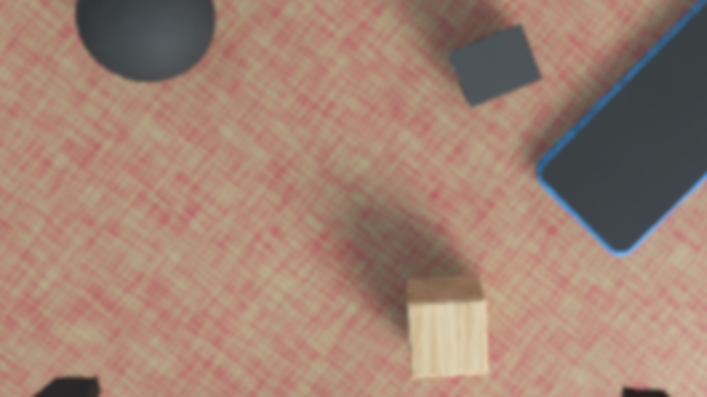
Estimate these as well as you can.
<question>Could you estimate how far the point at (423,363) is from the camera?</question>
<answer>37.1 cm, roughly.</answer>
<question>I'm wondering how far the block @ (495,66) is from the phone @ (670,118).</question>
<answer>approx 9.9 cm</answer>
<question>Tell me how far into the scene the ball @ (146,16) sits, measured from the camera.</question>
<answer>Looks like 32.5 cm.</answer>
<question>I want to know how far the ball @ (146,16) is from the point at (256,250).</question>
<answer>About 13.7 cm.</answer>
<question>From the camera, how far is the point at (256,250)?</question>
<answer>I'd estimate 40.5 cm.</answer>
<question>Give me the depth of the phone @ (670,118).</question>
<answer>It's roughly 36.6 cm from the lens.</answer>
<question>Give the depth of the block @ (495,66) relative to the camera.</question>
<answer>About 34.6 cm from the camera.</answer>
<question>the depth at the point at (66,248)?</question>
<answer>I'd say 41.2 cm.</answer>
